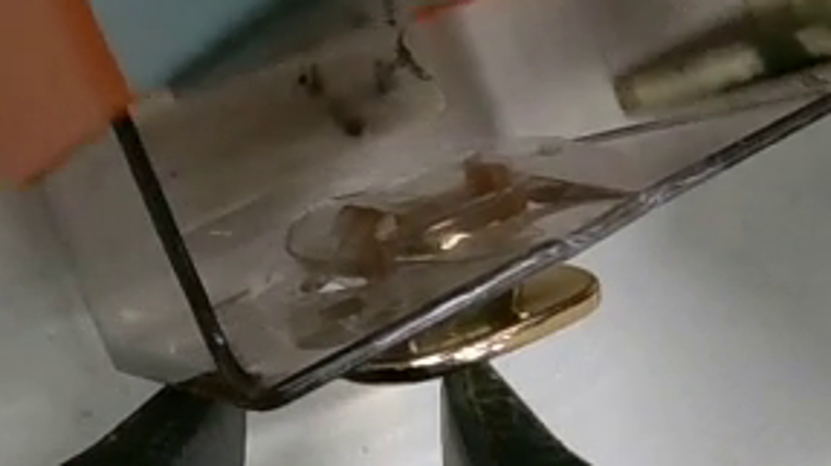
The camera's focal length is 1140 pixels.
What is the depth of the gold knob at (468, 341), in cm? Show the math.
Real size ≈ 3.0 cm
Edge pixels: (385, 383), (595, 279)
Apparent size = √((595 - 385)² + (383 - 279)²) = 234 px
Distance = focal length · real size / apparent size = 1140 · 3.0 / 234 = 14.6 cm
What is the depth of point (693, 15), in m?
0.212
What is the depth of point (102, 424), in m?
0.163
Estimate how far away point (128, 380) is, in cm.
16.5
